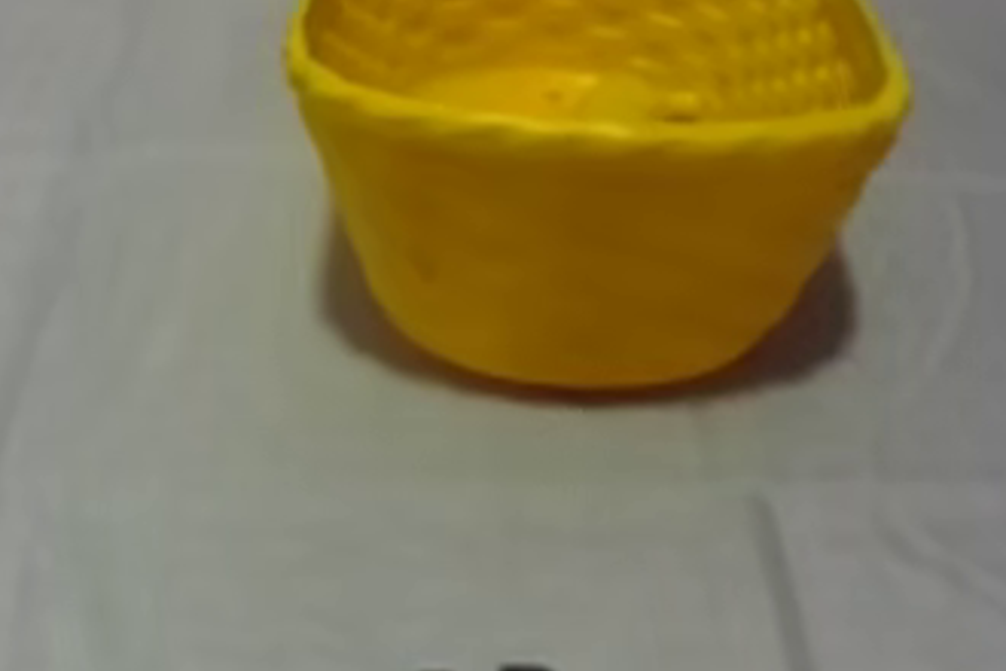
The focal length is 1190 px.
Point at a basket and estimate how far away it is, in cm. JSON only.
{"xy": [592, 175], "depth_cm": 28.2}
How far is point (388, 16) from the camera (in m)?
0.426
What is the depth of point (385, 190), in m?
0.301
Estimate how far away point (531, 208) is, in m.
0.293
